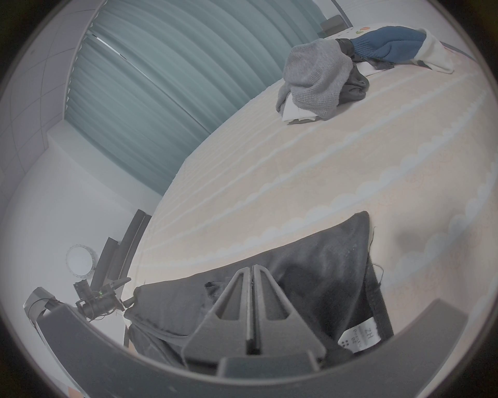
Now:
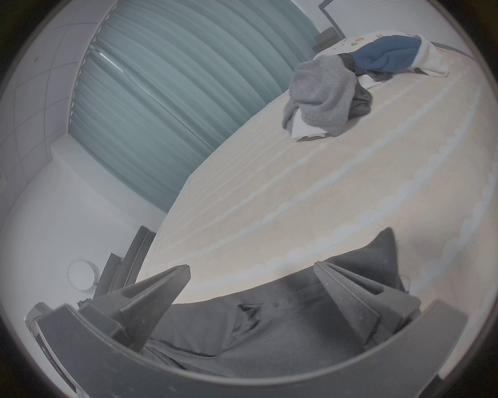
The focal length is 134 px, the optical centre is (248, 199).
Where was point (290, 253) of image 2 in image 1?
[265, 232]
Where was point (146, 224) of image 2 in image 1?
[143, 208]
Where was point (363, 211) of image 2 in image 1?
[341, 194]
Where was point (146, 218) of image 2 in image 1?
[143, 202]
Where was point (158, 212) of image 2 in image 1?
[154, 195]
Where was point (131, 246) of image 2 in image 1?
[128, 229]
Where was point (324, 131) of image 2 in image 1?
[314, 114]
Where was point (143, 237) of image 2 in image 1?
[139, 221]
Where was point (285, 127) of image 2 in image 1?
[278, 111]
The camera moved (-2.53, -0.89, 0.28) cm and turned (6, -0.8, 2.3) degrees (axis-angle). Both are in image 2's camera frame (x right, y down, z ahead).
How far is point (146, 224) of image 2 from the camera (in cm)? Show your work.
Same point in image 1: (143, 208)
Lens distortion: too large to triangulate
Depth: about 194.1 cm
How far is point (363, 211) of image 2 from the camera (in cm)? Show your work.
Same point in image 1: (341, 194)
Lens distortion: too large to triangulate
Depth: about 11.4 cm
